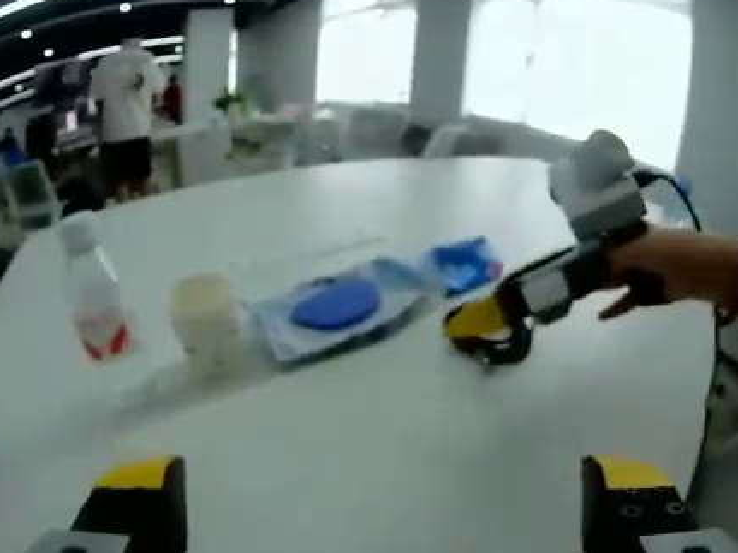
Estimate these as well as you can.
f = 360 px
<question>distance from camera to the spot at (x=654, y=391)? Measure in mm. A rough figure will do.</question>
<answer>305</answer>
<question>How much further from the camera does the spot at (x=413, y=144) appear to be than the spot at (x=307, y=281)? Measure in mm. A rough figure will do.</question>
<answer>2109</answer>
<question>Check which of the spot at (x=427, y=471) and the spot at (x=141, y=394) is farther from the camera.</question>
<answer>spot at (x=141, y=394)</answer>
